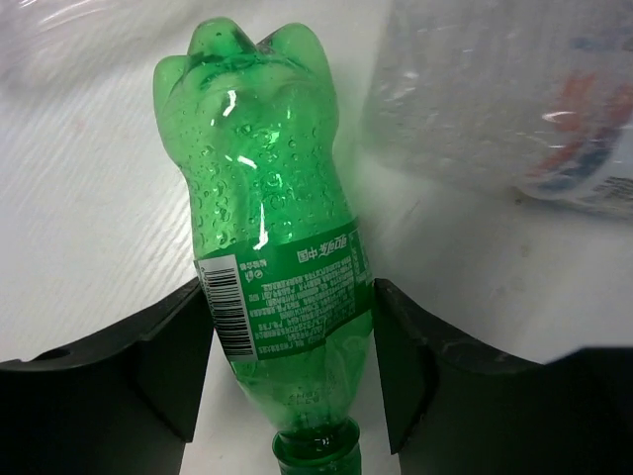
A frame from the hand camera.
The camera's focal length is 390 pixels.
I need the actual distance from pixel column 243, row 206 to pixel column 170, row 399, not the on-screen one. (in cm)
Around 5.8 centimetres.
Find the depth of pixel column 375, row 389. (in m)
Depth: 0.077 metres.
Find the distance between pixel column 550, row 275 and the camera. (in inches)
Its depth is about 6.4 inches.
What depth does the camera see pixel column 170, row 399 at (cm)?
About 7.1 centimetres from the camera.
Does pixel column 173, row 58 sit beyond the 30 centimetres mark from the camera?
no
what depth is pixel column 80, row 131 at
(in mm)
Close to 170 millimetres.
